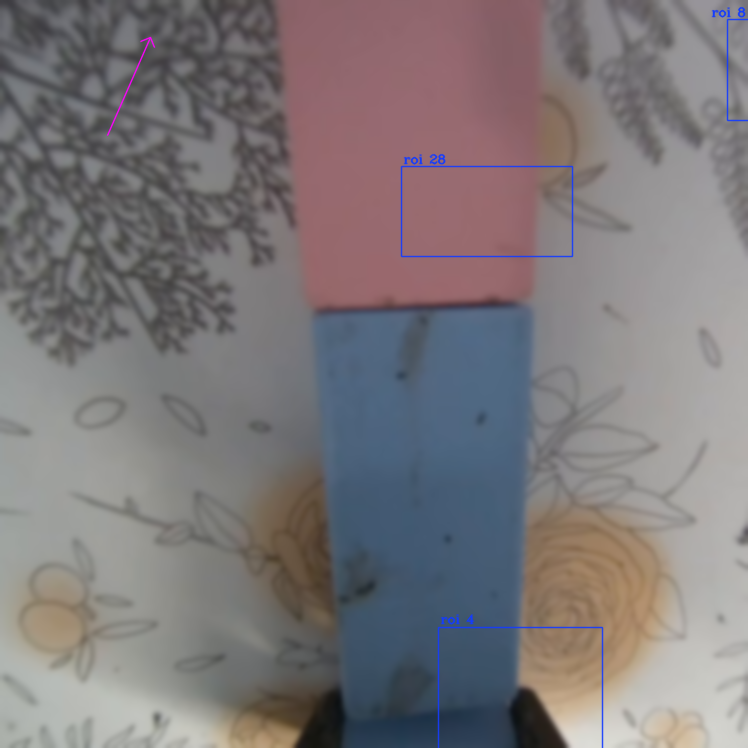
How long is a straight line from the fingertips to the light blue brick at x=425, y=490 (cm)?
5.1 cm.
